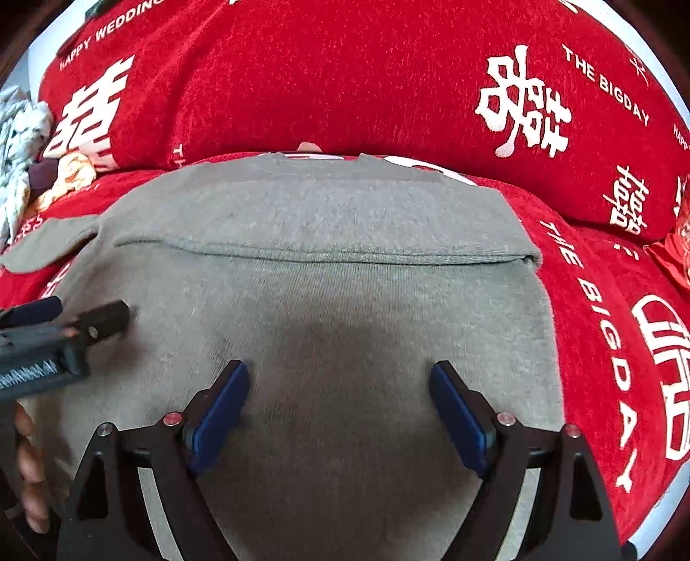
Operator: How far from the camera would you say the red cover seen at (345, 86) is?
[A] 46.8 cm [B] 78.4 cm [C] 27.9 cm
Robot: [C]
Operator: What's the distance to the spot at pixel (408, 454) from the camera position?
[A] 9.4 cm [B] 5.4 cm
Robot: [A]
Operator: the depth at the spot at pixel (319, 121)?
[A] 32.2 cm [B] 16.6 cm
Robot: [A]
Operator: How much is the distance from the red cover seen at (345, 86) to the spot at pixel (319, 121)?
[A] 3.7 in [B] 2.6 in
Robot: [B]
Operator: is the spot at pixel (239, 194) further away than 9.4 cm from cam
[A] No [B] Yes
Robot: [B]
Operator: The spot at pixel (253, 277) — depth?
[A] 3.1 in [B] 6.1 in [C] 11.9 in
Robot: [B]
